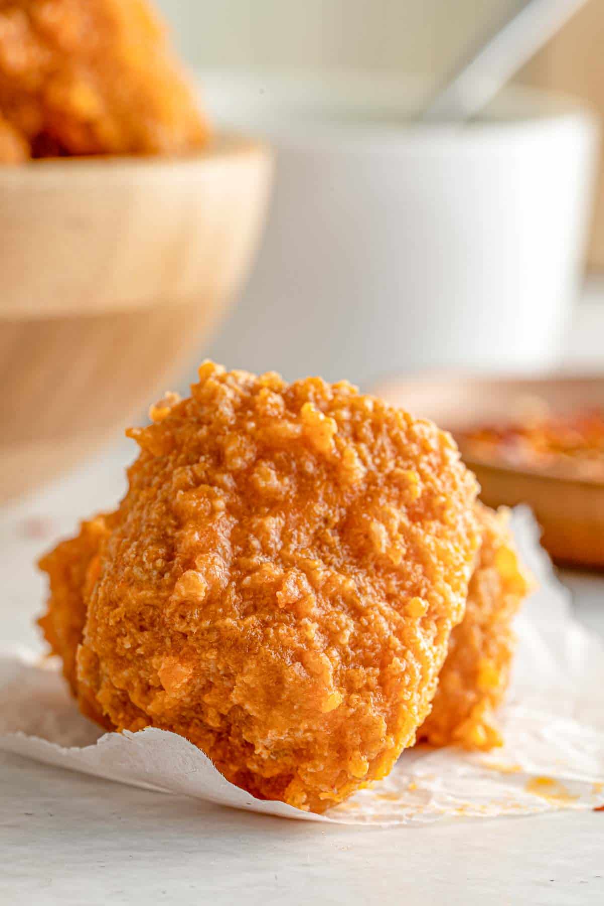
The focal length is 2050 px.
Nearer to camera: the fried nugget at (280, 584), or the white ceramic bowl at (409, 228)?

fried nugget

How wide is the fried nugget at (280, 584), so I know how far to open the claw? Answer in cm. Leave out the unit.

5

